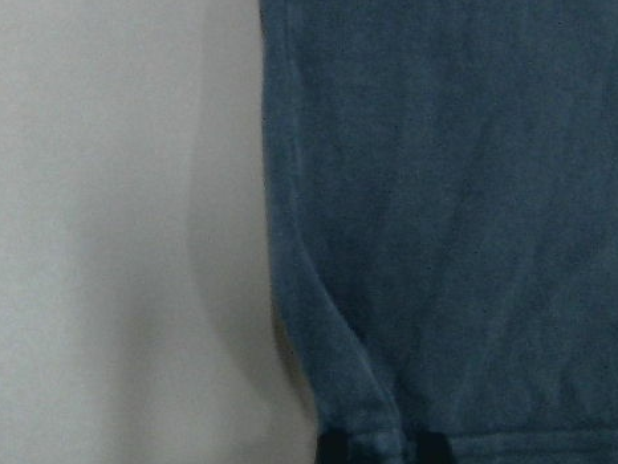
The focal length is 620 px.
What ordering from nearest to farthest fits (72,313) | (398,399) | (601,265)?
(72,313)
(398,399)
(601,265)

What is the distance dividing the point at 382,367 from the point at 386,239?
40 millimetres

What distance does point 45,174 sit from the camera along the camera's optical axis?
169mm

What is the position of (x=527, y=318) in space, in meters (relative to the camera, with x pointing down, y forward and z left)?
(0.029, 0.200, -0.072)

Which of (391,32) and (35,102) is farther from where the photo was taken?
(391,32)

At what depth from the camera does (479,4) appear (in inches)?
8.50

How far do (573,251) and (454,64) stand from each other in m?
0.076

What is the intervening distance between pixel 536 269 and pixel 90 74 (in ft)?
0.494

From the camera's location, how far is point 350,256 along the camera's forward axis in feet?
0.638

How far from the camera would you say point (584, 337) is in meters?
0.203

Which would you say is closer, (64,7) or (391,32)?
(64,7)

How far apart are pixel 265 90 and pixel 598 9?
0.128 meters

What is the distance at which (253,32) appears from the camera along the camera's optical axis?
0.193m

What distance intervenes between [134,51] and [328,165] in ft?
0.219

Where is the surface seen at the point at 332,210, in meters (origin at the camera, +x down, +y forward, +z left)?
(-0.007, 0.197, -0.007)

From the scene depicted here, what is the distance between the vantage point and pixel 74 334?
0.165 meters

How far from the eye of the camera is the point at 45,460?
0.158 metres

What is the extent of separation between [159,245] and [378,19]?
10.6cm

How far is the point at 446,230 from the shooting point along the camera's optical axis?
19.9 centimetres

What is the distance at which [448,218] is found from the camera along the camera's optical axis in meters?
0.200

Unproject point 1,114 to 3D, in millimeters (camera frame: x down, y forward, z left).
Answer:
(-31, 169, 82)

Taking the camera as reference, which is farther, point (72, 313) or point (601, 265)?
point (601, 265)

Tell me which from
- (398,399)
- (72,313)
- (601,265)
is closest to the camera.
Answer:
(72,313)
